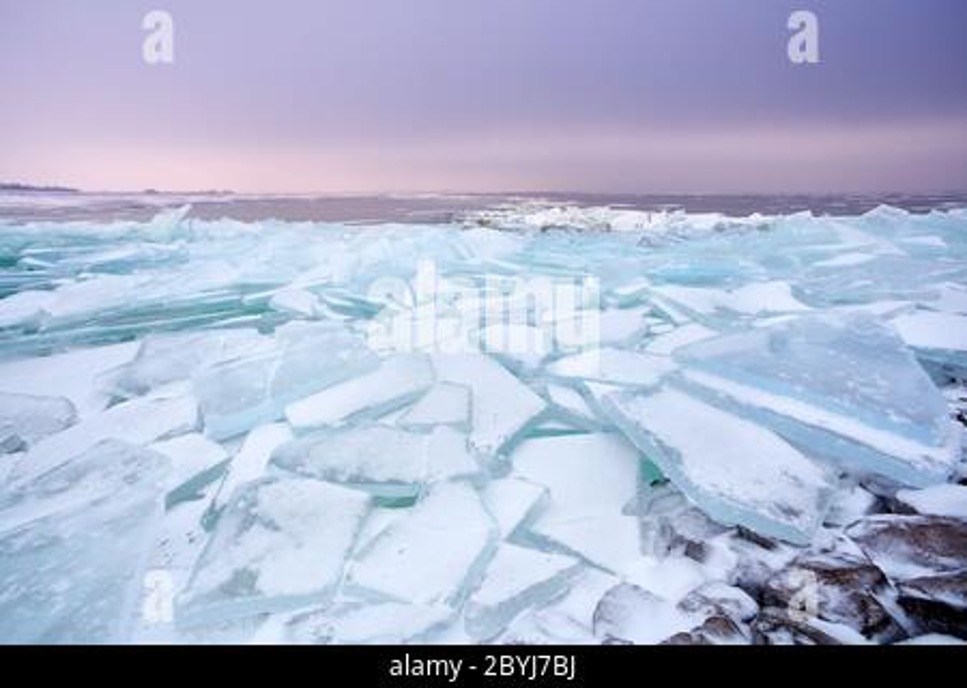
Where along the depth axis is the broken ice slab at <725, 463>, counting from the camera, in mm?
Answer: I'd say 1838 mm.
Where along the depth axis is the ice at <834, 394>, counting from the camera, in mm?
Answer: I'd say 2102 mm.
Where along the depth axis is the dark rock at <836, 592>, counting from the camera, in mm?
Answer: I'd say 1479 mm.
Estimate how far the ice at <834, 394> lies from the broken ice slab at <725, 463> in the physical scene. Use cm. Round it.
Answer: It comes to 54 cm.
